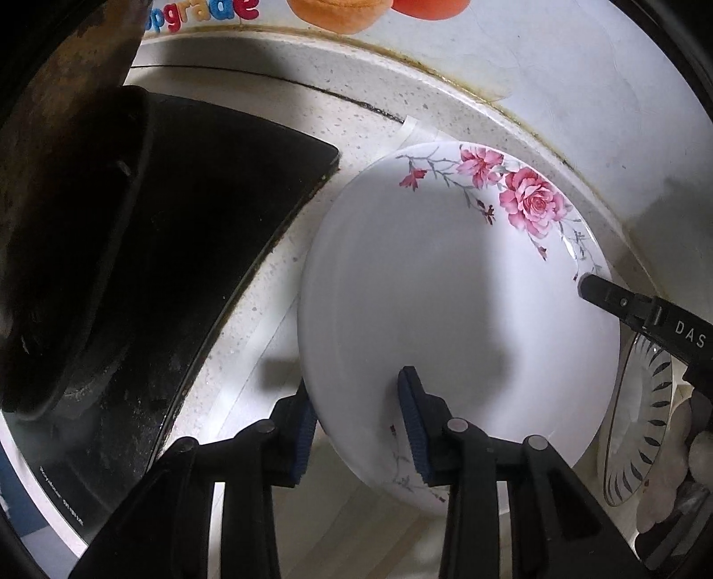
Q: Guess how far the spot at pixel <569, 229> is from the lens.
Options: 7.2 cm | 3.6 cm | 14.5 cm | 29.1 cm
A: 14.5 cm
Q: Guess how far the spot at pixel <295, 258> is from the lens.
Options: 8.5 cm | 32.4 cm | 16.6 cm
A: 16.6 cm
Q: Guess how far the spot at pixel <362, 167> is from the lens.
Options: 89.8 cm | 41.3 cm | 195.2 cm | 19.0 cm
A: 19.0 cm
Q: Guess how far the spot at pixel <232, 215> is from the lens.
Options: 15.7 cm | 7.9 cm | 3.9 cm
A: 15.7 cm
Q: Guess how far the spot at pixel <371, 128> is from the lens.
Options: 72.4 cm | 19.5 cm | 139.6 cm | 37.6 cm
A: 19.5 cm
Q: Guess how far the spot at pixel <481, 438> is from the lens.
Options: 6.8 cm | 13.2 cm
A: 6.8 cm
